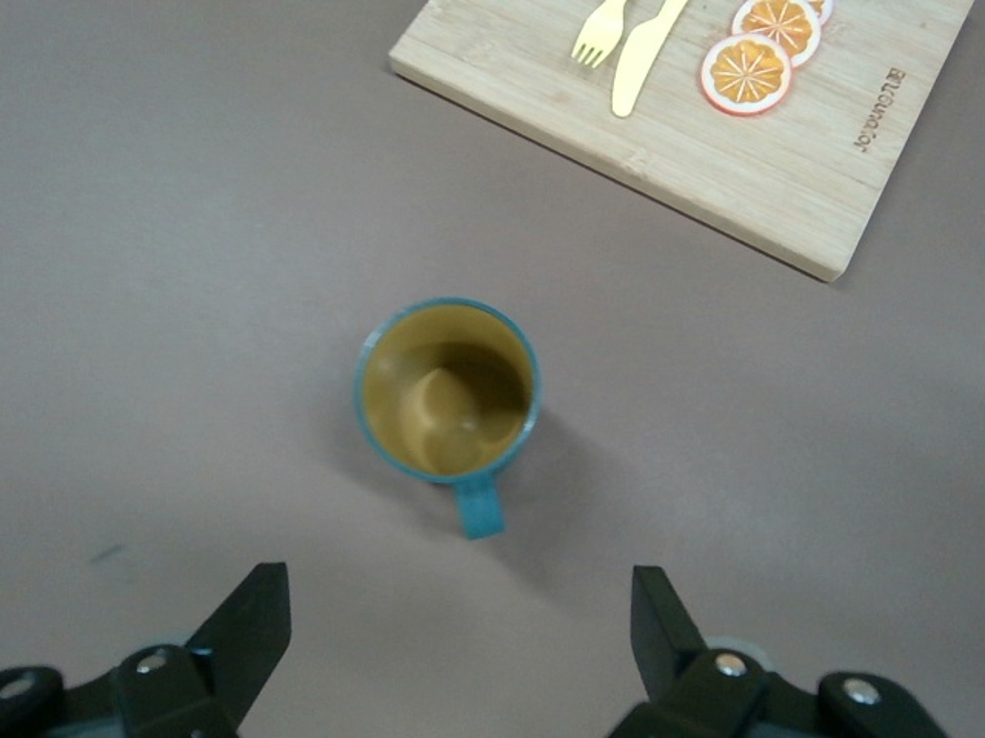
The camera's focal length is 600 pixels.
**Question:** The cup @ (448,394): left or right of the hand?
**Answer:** Left.

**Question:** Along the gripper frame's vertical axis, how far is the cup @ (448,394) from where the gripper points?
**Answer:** Up by 34 millimeters.

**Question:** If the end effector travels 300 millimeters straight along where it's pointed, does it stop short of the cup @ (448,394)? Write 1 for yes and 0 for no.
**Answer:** 0

